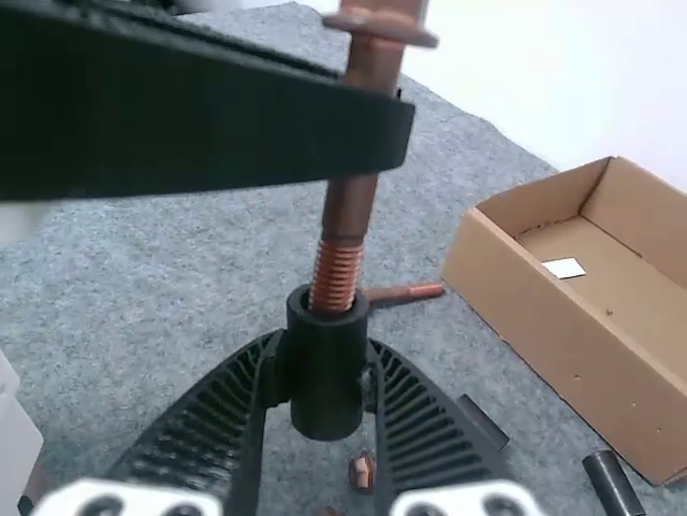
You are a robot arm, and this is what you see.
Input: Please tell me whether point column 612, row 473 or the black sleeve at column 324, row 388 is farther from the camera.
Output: point column 612, row 473
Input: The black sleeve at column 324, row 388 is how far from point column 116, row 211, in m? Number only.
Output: 0.306
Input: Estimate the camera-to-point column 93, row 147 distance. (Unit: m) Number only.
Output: 0.054
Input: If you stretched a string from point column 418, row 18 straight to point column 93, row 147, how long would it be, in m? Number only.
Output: 0.062
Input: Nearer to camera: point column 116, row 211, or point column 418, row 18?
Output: point column 418, row 18
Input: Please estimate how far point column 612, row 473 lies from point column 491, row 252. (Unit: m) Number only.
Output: 0.140
